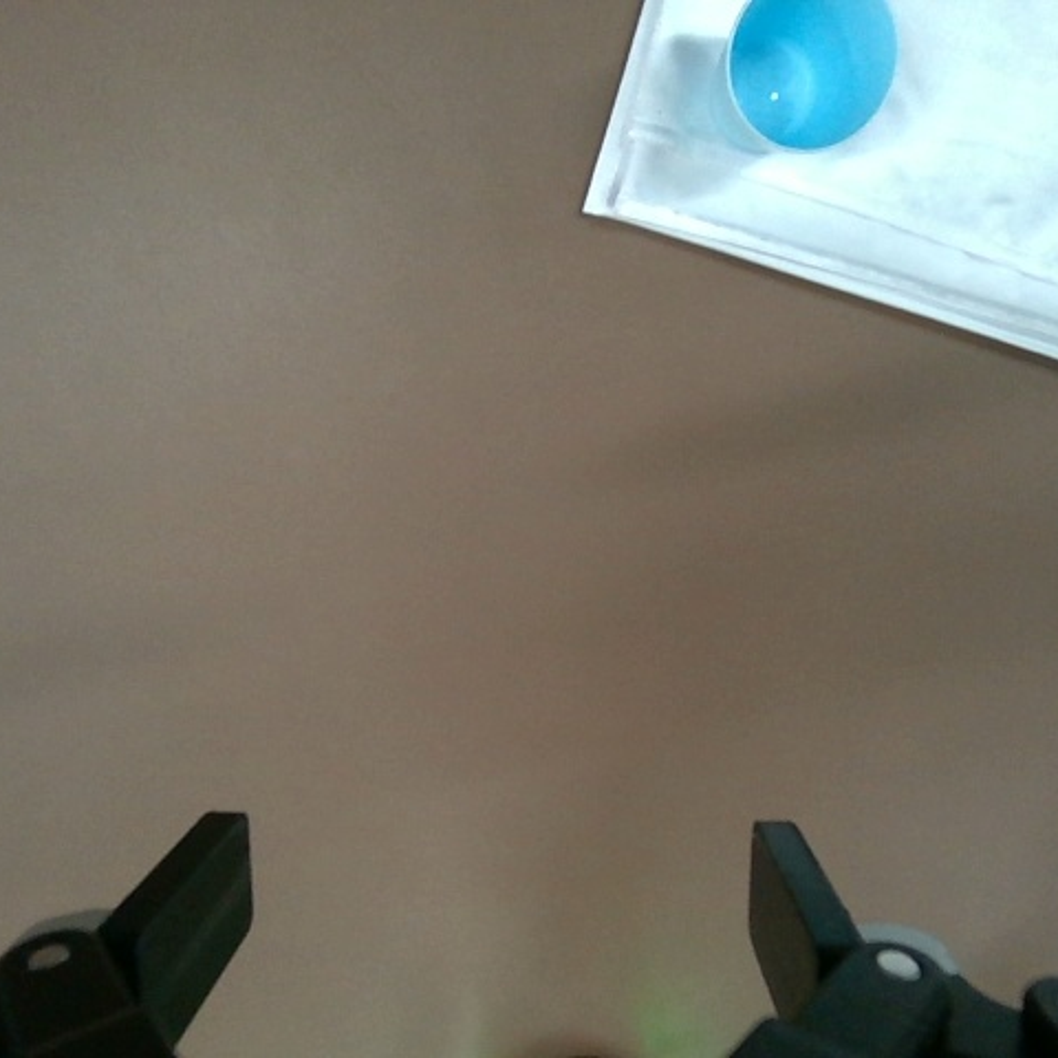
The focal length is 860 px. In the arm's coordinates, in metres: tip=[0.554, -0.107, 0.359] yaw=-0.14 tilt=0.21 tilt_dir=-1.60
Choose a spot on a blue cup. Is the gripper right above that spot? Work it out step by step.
Blue cup: pixel (810, 65)
Going straight down, the gripper lands at: (522, 467)
Offset right in the picture ≈ 0.157 m
Offset up in the picture ≈ 0.212 m
Picture right, in the arm's axes = (cos(yaw), sin(yaw)) = (cos(-0.14), sin(-0.14)) = (0.990, -0.140)
Picture up, in the arm's axes = (-sin(yaw), cos(yaw)) = (0.140, 0.990)
Move = offset right × picture right + offset up × picture up = 0.157 × (0.990, -0.140) + 0.212 × (0.140, 0.990) = (0.185, 0.188) m
New position = tip + move = (0.554, -0.107) + (0.185, 0.188) = (0.739, 0.081) m
Length of the move = √(0.185² + 0.188²) = 0.264 m
Lined up (within 0.02 m)? 0.264 ≥ 0.02, so no
